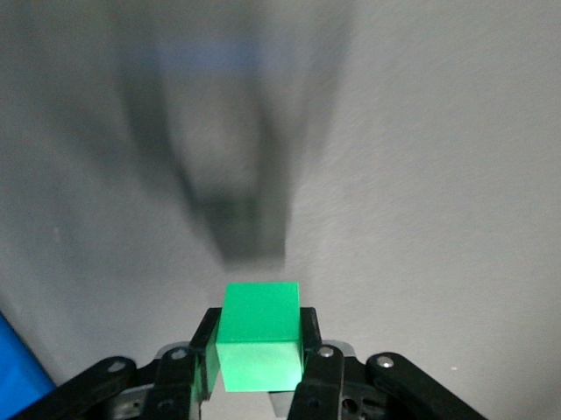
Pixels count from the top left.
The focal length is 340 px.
Input: How wide is the green cube at column 259, row 335, so I know how far to open the claw?
Output: Approximately 0.034 meters
